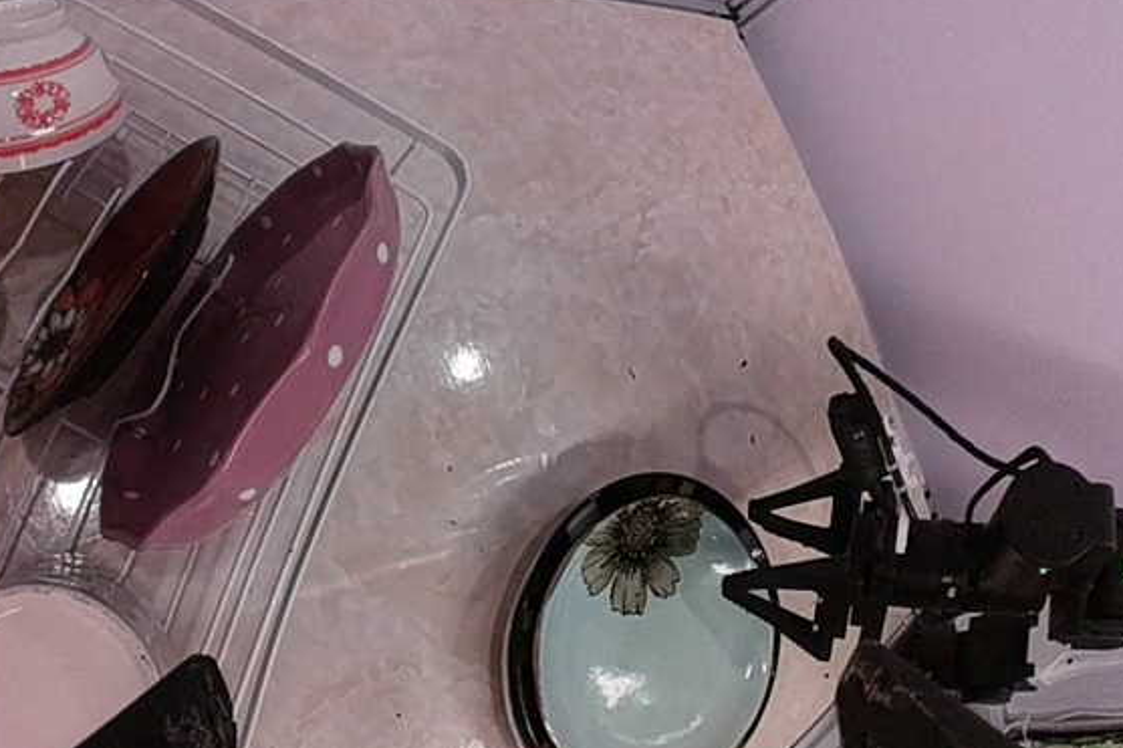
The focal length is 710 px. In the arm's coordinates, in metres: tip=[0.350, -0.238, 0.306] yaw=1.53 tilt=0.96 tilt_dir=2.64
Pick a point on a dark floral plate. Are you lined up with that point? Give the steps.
Dark floral plate: at (109, 291)
Going straight down, the gripper lands at: (228, 621)
Gap right in the image ≈ -0.075 m
Gap up in the image ≈ 0.111 m
Image right, in the arm's axes = (cos(yaw), sin(yaw)) = (cos(1.53), sin(1.53)) = (0.041, 0.999)
Image up, in the arm's axes = (-sin(yaw), cos(yaw)) = (-0.999, 0.041)
Move = gap right · image right + gap up · image up = -0.075 · (0.041, 0.999) + 0.111 · (-0.999, 0.041) = (-0.114, -0.070) m
Goal = tip + move = (0.350, -0.238) + (-0.114, -0.070) = (0.236, -0.308) m
Distance to move = √((-0.114)² + (-0.070)²) = 0.134 m
Lined up (within 0.02 m)? 0.134 ≥ 0.02, so no
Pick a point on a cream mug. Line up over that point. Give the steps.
Cream mug: at (29, 666)
Going straight down, the gripper lands at: (228, 621)
Gap right in the image ≈ -0.084 m
Gap up in the image ≈ -0.014 m
Image right, in the arm's axes = (cos(yaw), sin(yaw)) = (cos(1.53), sin(1.53)) = (0.041, 0.999)
Image up, in the arm's axes = (-sin(yaw), cos(yaw)) = (-0.999, 0.041)
Move = gap right · image right + gap up · image up = -0.084 · (0.041, 0.999) + (-0.014) · (-0.999, 0.041) = (0.011, -0.084) m
Goal = tip + move = (0.350, -0.238) + (0.011, -0.084) = (0.361, -0.322) m
Distance to move = √(0.011² + (-0.084)²) = 0.085 m
Lined up before the move (within 0.02 m)? 0.085 ≥ 0.02, so no
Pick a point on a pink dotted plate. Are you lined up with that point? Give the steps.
Pink dotted plate: at (261, 353)
Going straight down, the gripper lands at: (228, 621)
Gap right in the image ≈ -0.022 m, ignoring height (the point only appears right of the landing spot because of the viewpoint)
Gap up in the image ≈ 0.088 m
Image right, in the arm's axes = (cos(yaw), sin(yaw)) = (cos(1.53), sin(1.53)) = (0.041, 0.999)
Image up, in the arm's axes = (-sin(yaw), cos(yaw)) = (-0.999, 0.041)
Move = gap right · image right + gap up · image up = -0.022 · (0.041, 0.999) + 0.088 · (-0.999, 0.041) = (-0.089, -0.018) m
Goal = tip + move = (0.350, -0.238) + (-0.089, -0.018) = (0.261, -0.256) m
Distance to move = √((-0.089)² + (-0.018)²) = 0.091 m
Lined up (within 0.02 m)? 0.091 ≥ 0.02, so no
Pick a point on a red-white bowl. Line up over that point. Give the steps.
Red-white bowl: at (21, 81)
Going straight down, the gripper lands at: (228, 621)
Gap right in the image ≈ -0.144 m
Gap up in the image ≈ 0.210 m
Image right, in the arm's axes = (cos(yaw), sin(yaw)) = (cos(1.53), sin(1.53)) = (0.041, 0.999)
Image up, in the arm's axes = (-sin(yaw), cos(yaw)) = (-0.999, 0.041)
Move = gap right · image right + gap up · image up = -0.144 · (0.041, 0.999) + 0.210 · (-0.999, 0.041) = (-0.216, -0.135) m
Goal = tip + move = (0.350, -0.238) + (-0.216, -0.135) = (0.134, -0.373) m
Distance to move = √((-0.216)² + (-0.135)²) = 0.255 m
Lined up before the move (within 0.02 m)? 0.255 ≥ 0.02, so no
